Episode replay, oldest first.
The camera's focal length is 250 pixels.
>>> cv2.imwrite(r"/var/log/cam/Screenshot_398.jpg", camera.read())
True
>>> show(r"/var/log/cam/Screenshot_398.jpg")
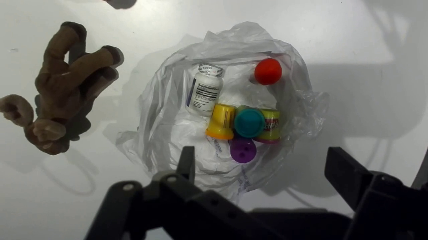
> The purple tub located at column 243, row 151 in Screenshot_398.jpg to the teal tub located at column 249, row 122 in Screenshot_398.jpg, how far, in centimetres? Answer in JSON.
{"estimate_cm": 5.0}
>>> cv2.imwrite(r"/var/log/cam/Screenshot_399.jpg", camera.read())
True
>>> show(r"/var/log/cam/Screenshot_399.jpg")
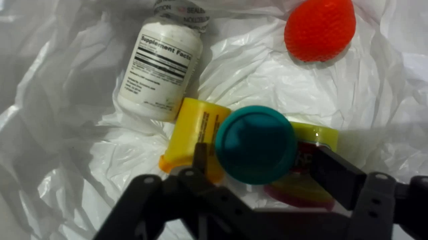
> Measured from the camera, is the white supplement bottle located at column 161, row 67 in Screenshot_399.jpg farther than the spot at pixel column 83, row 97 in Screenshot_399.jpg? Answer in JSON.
{"estimate": false}
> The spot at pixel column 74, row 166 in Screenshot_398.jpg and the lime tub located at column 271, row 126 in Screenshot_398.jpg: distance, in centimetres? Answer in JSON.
{"estimate_cm": 38.3}
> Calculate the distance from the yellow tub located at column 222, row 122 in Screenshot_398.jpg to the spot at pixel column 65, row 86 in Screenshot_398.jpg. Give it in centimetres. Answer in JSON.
{"estimate_cm": 23.9}
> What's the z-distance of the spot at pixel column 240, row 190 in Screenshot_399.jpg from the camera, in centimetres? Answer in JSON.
{"estimate_cm": 20.5}
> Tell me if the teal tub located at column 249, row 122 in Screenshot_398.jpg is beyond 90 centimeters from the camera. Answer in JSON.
{"estimate": false}
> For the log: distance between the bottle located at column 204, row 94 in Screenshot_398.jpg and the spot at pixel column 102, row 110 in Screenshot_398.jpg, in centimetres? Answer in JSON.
{"estimate_cm": 19.3}
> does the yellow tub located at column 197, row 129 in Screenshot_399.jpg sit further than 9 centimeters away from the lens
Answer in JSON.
{"estimate": true}
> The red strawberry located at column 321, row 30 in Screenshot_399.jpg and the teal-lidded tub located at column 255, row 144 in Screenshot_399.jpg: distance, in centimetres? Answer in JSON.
{"estimate_cm": 8.2}
